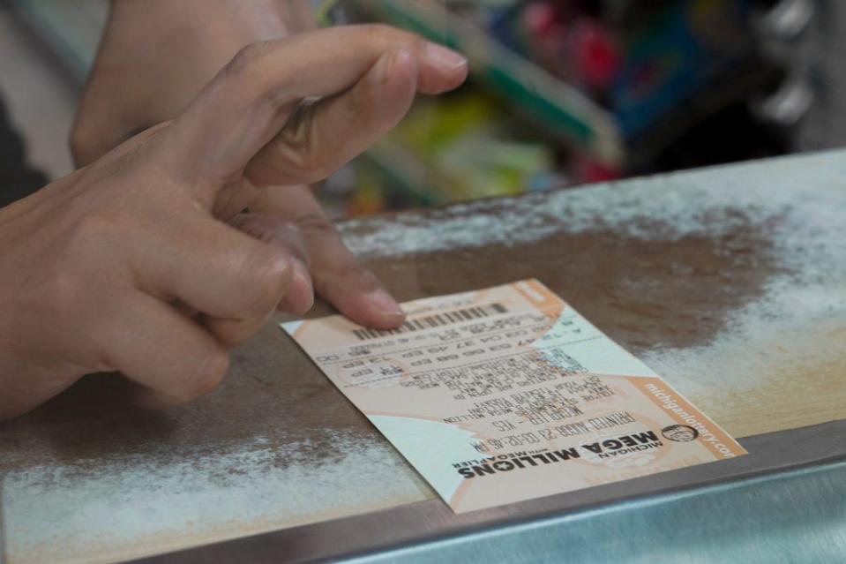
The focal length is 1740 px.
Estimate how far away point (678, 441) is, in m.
0.449
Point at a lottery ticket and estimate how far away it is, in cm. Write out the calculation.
Location: (512, 396)
Endpoints: (282, 326), (744, 453)
Apparent size = sqrt((744 - 282)**2 + (453 - 326)**2) = 479 px
Physical size ~ 13.1 cm
Depth = focal length * physical size / apparent size = 1740 * 13.1 / 479 = 47.6 cm
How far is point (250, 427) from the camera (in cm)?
46.4
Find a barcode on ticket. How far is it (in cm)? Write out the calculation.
Location: (436, 321)
Endpoints: (356, 335), (505, 307)
Apparent size = sqrt((505 - 356)**2 + (335 - 307)**2) = 152 px
Physical size ~ 4.6 cm
Depth = focal length * physical size / apparent size = 1740 * 4.6 / 152 = 52.7 cm
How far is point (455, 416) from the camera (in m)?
0.464
